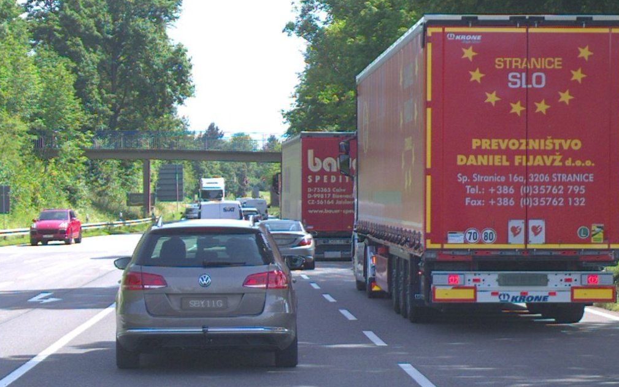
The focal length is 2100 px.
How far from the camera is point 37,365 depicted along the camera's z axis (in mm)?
20961

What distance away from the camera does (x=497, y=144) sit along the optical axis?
84.4ft

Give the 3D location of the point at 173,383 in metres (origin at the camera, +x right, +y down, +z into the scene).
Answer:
(-1.20, 1.68, 18.66)

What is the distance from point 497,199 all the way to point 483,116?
1017 millimetres

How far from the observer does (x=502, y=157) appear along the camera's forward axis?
2574cm

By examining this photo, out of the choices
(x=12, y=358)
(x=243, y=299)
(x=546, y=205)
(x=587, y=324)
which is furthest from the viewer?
(x=587, y=324)

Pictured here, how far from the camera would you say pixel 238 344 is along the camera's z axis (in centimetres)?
1913

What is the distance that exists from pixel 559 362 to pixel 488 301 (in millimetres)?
4807

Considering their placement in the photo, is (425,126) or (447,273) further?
(425,126)

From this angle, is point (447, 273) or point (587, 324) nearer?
point (447, 273)

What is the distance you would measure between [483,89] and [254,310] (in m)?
7.49

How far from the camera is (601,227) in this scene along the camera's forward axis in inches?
1015

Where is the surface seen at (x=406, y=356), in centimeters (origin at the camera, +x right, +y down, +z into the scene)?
(102, 171, 2212)

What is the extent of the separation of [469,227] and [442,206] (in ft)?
1.38

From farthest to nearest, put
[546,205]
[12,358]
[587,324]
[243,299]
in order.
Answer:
1. [587,324]
2. [546,205]
3. [12,358]
4. [243,299]

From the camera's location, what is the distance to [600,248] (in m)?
25.8

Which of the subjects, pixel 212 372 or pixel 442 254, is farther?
pixel 442 254

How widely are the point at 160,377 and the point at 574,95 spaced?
840 centimetres

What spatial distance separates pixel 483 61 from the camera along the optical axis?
84.4 feet

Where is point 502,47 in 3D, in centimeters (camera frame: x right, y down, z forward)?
(235, -177, 2571)

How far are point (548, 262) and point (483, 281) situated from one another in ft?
12.5

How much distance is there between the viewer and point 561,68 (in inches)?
1014

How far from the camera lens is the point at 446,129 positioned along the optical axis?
25379 millimetres
